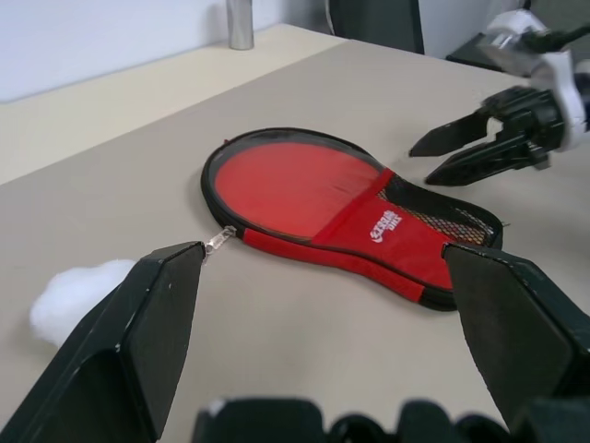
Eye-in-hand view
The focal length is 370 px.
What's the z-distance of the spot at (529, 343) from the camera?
6.7cm
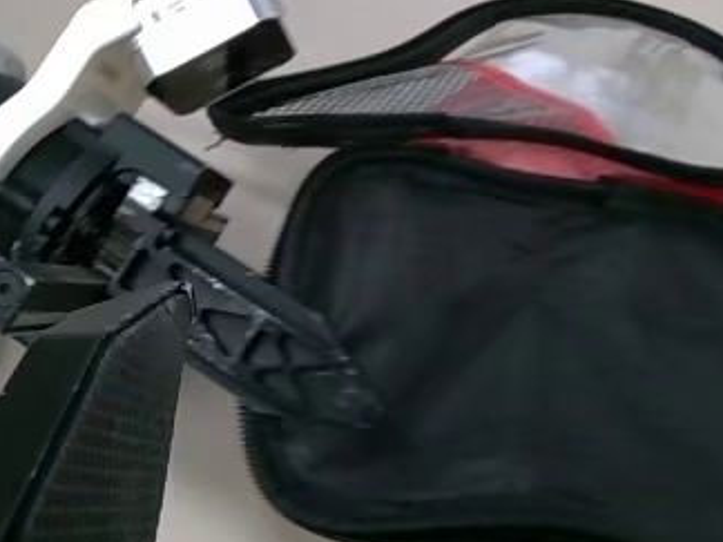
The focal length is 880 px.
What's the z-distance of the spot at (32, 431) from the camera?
7.0cm
